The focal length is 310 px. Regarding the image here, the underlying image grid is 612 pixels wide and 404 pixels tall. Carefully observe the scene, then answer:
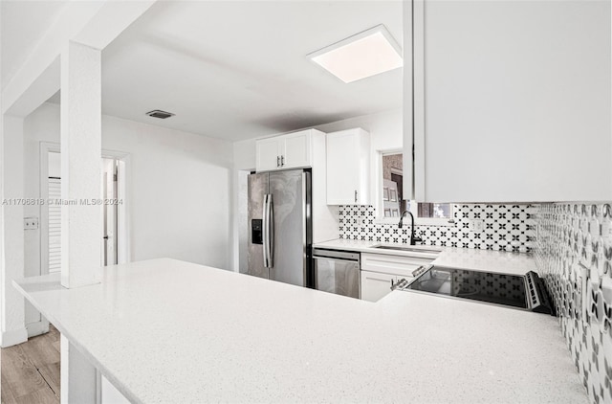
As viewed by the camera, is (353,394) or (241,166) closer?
(353,394)

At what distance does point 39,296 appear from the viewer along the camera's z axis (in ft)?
4.48

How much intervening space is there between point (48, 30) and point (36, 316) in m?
2.74

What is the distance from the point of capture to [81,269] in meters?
1.50

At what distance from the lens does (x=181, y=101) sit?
310 centimetres

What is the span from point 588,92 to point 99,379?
1.86 meters

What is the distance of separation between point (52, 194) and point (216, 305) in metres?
5.16

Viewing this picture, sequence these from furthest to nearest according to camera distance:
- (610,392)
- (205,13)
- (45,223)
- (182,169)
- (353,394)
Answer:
(182,169), (45,223), (205,13), (353,394), (610,392)

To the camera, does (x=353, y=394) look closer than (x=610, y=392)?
No

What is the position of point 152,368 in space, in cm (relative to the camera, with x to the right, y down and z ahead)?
(-36, 39, 73)

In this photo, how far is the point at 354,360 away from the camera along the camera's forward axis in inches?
29.3

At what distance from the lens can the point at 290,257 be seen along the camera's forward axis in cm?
339

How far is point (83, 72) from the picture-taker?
154cm

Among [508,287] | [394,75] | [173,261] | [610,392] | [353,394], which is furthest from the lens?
[394,75]

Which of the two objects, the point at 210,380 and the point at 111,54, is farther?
the point at 111,54

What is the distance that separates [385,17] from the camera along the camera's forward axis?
5.65 ft

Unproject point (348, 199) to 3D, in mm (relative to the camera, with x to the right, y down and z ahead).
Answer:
(474, -27, 3424)

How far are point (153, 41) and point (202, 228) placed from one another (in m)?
2.97

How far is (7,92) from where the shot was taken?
2.55 metres

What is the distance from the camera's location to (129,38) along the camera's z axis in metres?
1.94

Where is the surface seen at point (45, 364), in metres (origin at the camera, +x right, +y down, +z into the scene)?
(-2.14, 1.33, 2.53)

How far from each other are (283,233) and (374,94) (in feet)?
5.66

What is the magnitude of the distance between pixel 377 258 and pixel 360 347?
2.18m
